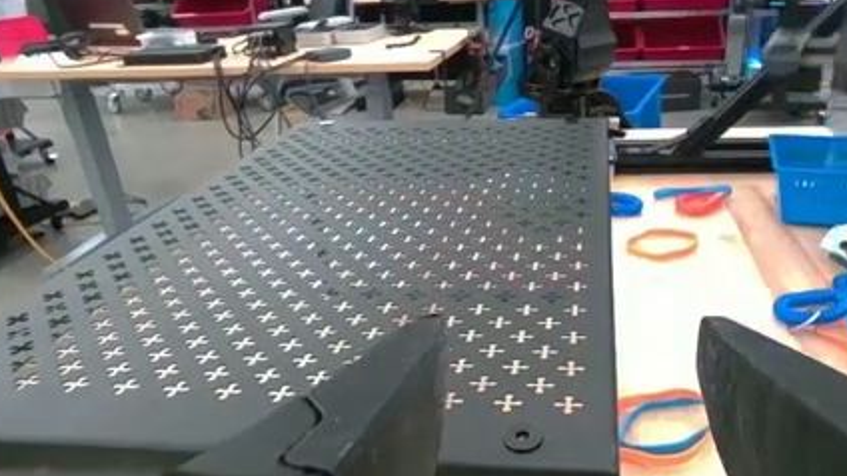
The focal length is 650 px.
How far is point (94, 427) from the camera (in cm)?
16.6
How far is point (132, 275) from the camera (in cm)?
24.6
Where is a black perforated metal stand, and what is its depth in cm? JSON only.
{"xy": [378, 225], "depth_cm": 27.9}
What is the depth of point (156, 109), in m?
4.230
